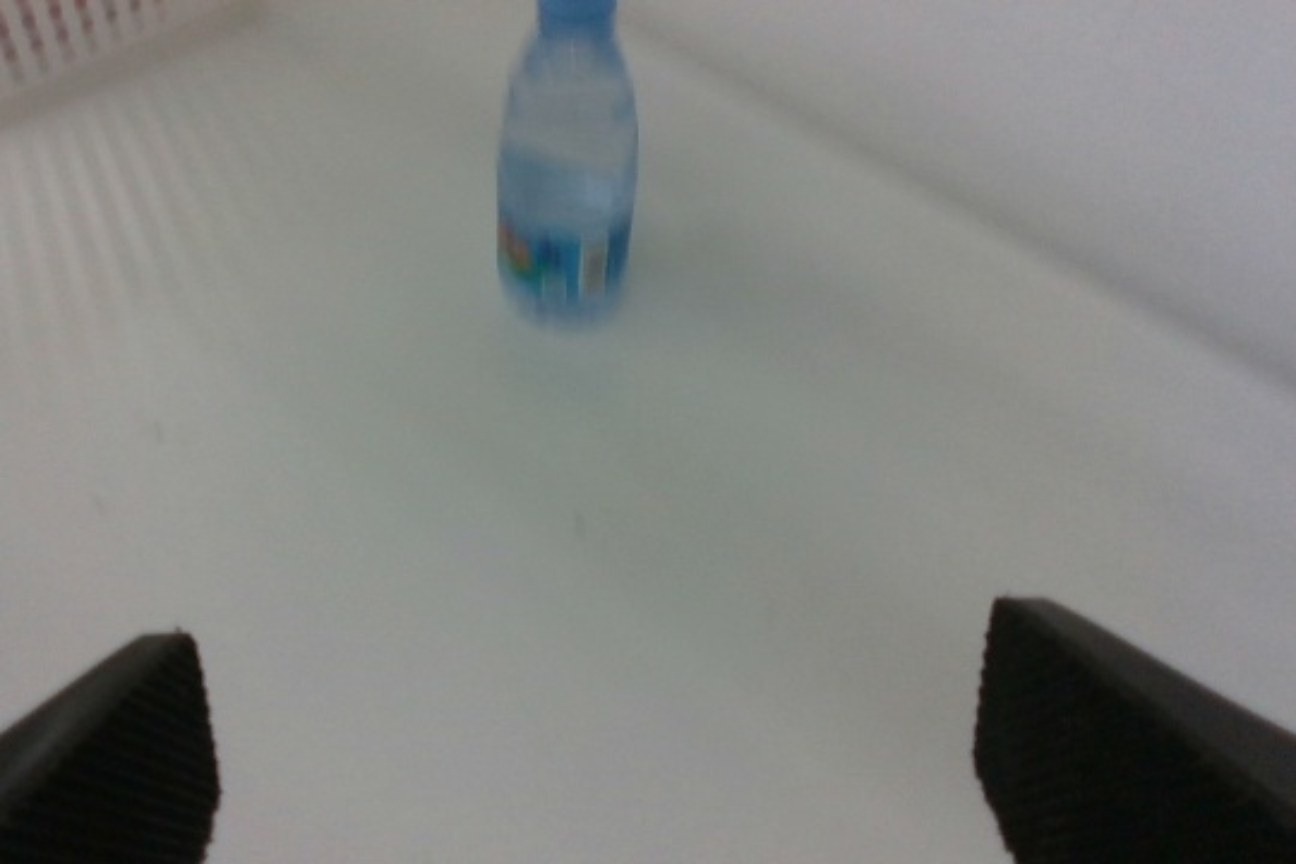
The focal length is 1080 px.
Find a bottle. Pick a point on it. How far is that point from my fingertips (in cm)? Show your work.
Where the fingertips would meet: at (614, 719), depth ≈ 11.9 cm
Bottle: at (570, 109), depth ≈ 44.9 cm
Ahead = object depth − fingertip depth = 44.9 − 11.9 = 33.0 cm
Right of the fingertips ≈ 0.0 cm
Down from the fingertips ≈ -16.4 cm
Total distance = √(ahead² + right² + down²) = √(33.0² + 0.0² + (-16.4)²) = 36.9 cm
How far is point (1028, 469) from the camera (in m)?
0.525
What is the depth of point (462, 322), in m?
0.558
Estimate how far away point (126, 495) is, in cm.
48.5
